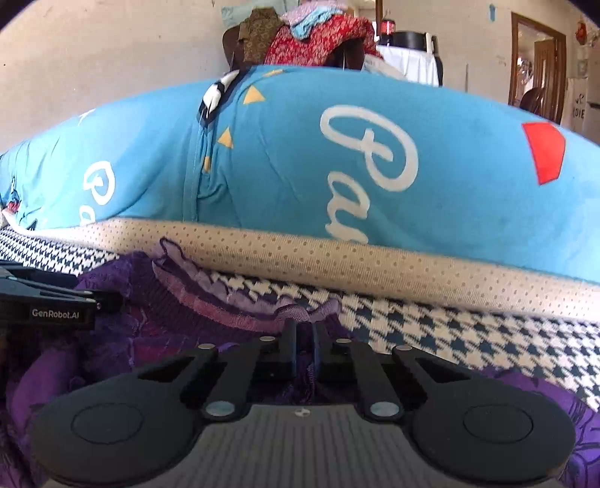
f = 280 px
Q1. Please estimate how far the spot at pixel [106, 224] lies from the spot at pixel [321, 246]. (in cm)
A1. 26.5 cm

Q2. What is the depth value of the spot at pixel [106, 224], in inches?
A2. 11.1 in

